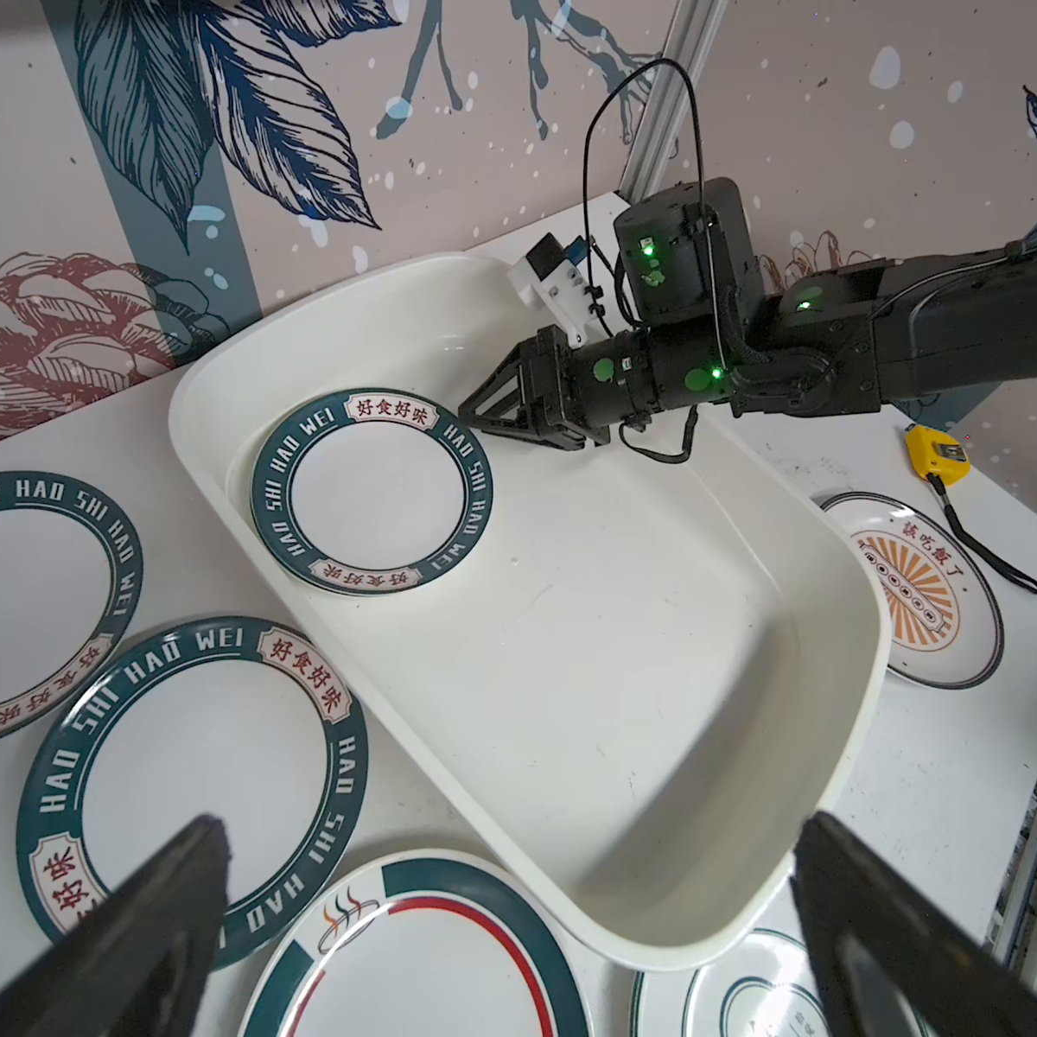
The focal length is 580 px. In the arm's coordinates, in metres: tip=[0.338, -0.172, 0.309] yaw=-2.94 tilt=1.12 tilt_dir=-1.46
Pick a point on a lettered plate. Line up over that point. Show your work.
Lettered plate: pixel (216, 725)
Going straight down, the gripper lands at: (417, 933)
Offset right in the picture: about -0.132 m
Offset up in the picture: about 0.098 m
Picture right, in the arm's axes = (cos(yaw), sin(yaw)) = (cos(-2.94), sin(-2.94)) = (-0.980, -0.200)
Picture up, in the arm's axes = (-sin(yaw), cos(yaw)) = (0.200, -0.980)
Move = offset right * picture right + offset up * picture up = -0.132 * (-0.980, -0.200) + 0.098 * (0.200, -0.980) = (0.149, -0.070) m
New position = tip + move = (0.338, -0.172) + (0.149, -0.070) = (0.487, -0.242) m
Length of the move = sqrt(0.149^2 + (-0.070)^2) = 0.165 m
Lined up before the move (within 0.02 m)? 0.165 >= 0.02, so no
